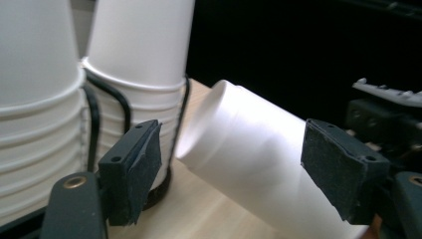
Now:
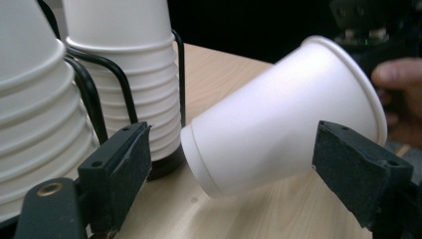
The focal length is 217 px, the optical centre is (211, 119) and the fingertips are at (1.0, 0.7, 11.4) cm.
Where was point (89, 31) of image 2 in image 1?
[108, 59]
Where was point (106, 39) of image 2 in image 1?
[123, 72]
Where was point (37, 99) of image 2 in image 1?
[42, 125]
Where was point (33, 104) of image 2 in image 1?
[36, 130]
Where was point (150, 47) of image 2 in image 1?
[160, 88]
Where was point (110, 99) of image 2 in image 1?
[111, 127]
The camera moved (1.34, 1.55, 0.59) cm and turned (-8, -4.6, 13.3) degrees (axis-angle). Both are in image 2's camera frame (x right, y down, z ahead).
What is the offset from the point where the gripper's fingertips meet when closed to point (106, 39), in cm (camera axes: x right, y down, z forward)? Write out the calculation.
In image 1: (123, 72)
Lens distortion: small
Without the rotation = (123, 72) rotated by (8, 4.6, -13.3) degrees = (128, 61)
Parallax in x = 128 − 106 = 22 px
Pixels from centre = 128 − 211 = -83 px
Depth = (focal length × move right − pixels from centre × move ahead) / parallax = (217 × 1.34 − (-83) × 0.59) / 22 = (290.78 − (-48.97)) / 22 = 339.75 / 22 = 15.4 cm
Right of the camera = (x − centre x) × depth / focal length = (106 − 211) × 15.4 / 217 = -7.5 cm
Down from the camera = (y − centre y) × depth / focal length = (39 − 119) × 15.4 / 217 = -5.7 cm
From the fingertips = (right, down, depth) − fingertips = (-7.5, -5.7, 15.4) − (1.0, 0.7, 11.4) = (-8.5, -6.4, 4.0) cm
If I closed now, would that point be between the fingertips? no
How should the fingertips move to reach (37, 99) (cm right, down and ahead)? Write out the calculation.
In image 1: (42, 125)
Lens distortion: small
Without the rotation = (42, 125) rotated by (8, 4.6, -13.3) degrees = (71, 130)
Parallax in x = 71 − 37 = 34 px
Pixels from centre = 71 − 211 = -140 px
Depth = (focal length × move right − pixels from centre × move ahead) / parallax = (217 × 1.34 − (-140) × 0.59) / 34 = (290.78 − (-82.6)) / 34 = 373.38 / 34 = 11.0 cm
Right of the camera = (x − centre x) × depth / focal length = (37 − 211) × 11.0 / 217 = -8.8 cm
Down from the camera = (y − centre y) × depth / focal length = (99 − 119) × 11.0 / 217 = -1.0 cm
From the fingertips = (right, down, depth) − fingertips = (-8.8, -1.0, 11.0) − (1.0, 0.7, 11.4) = (-9.8, -1.7, -0.4) cm
If I closed now, would that point be between the fingertips? no
